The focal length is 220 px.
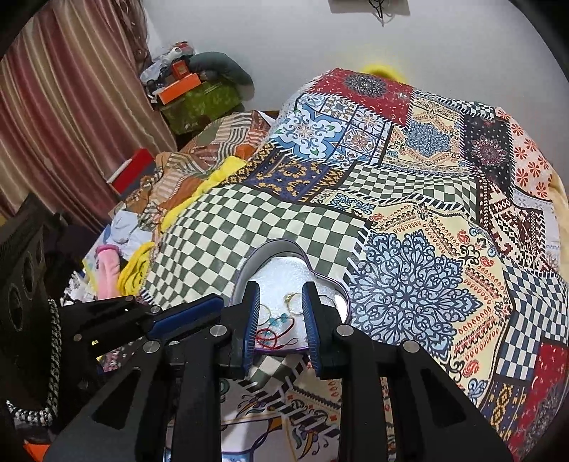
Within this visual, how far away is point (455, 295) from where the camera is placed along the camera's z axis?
0.463 ft

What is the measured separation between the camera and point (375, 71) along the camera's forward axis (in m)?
0.877

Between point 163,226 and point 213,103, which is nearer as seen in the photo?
point 163,226

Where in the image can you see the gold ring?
(293, 303)

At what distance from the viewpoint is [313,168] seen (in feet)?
1.076

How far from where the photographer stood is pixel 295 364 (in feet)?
0.541

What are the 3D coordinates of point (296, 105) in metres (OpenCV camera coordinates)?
(0.043, -0.288, 0.425)

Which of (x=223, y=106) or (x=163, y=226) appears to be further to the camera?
(x=223, y=106)

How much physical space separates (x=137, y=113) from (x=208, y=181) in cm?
143.5

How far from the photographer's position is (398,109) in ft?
1.303

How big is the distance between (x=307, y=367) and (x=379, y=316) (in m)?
0.076

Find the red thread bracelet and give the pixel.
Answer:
(268, 336)

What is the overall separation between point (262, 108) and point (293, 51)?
0.572 metres

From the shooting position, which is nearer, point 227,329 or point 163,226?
point 227,329

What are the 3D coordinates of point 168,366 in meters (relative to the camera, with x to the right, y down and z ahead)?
(-0.040, 0.048, 0.062)

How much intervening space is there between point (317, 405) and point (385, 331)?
82 millimetres

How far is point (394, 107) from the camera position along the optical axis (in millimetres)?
400

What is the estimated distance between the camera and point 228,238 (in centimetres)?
24.5

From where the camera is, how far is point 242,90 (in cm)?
141.3
